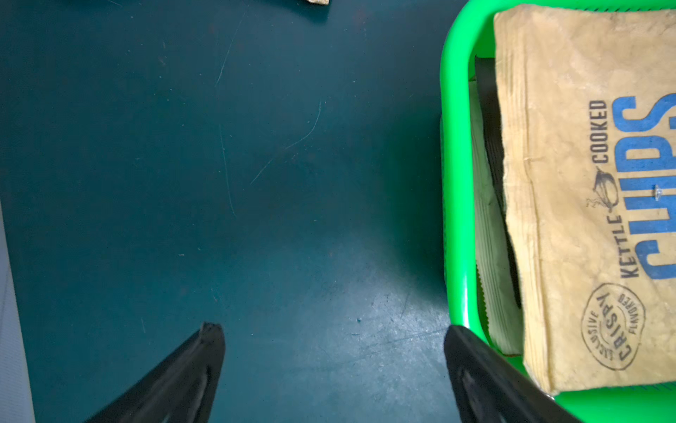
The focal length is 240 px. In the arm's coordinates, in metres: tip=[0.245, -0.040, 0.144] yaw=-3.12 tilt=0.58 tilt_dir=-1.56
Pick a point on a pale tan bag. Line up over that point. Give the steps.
Pale tan bag: at (585, 68)
Spot straight below the gripper: (334, 277)
Gap right in the picture ≈ 0.153 m
Gap up in the picture ≈ 0.132 m
Picture right, in the arm's axes = (cos(yaw), sin(yaw)) = (cos(-3.12), sin(-3.12)) = (-1.000, -0.022)
Picture up, in the arm's axes = (-sin(yaw), cos(yaw)) = (0.022, -1.000)
Move = gap right × picture right + gap up × picture up = 0.153 × (-1.000, -0.022) + 0.132 × (0.022, -1.000) = (-0.150, -0.135) m
Goal = tip + move = (0.245, -0.040) + (-0.150, -0.135) = (0.095, -0.175) m
Length of the move = √((-0.150)² + (-0.135)²) = 0.202 m
Already lined up (within 0.02 m)? 0.202 ≥ 0.02, so no
